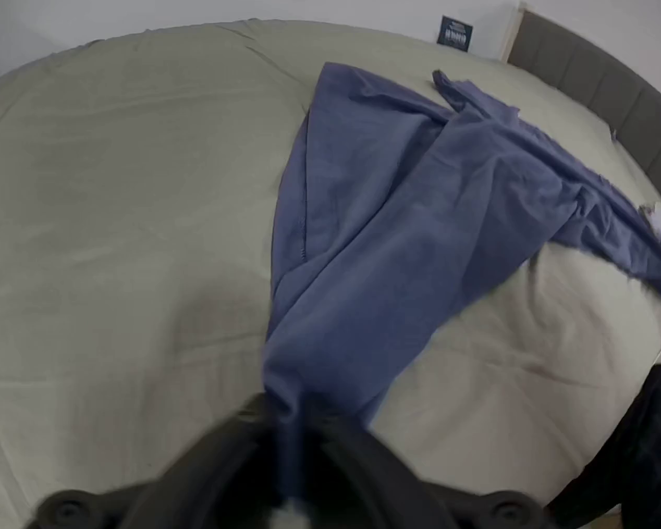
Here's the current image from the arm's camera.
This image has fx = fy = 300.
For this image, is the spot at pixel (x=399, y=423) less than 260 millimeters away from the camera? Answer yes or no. yes
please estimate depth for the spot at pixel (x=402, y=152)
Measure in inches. 8.8 inches
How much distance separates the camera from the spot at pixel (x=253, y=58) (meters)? 0.370 meters
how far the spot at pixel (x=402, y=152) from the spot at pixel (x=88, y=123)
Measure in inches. 12.3 inches
